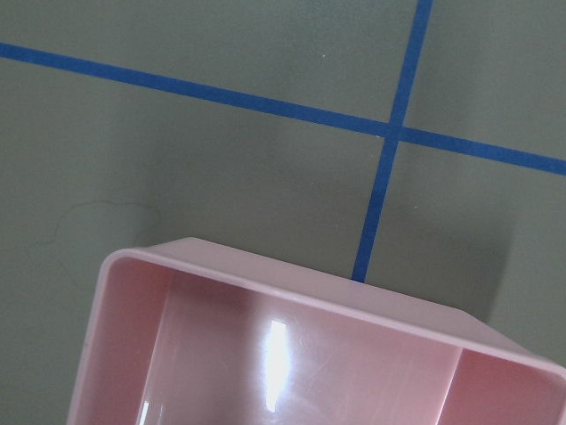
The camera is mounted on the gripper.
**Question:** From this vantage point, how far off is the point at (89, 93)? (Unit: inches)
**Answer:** Approximately 11.7 inches.

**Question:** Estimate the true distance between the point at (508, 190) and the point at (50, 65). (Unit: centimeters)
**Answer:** About 34.0 centimeters apart.

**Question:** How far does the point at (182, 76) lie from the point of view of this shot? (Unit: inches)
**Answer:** I'd say 11.5 inches.

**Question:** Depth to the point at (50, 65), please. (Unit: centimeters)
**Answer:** 29.7 centimeters.

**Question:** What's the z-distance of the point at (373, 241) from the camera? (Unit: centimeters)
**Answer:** Approximately 29.9 centimeters.

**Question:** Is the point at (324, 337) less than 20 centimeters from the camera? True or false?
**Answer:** false

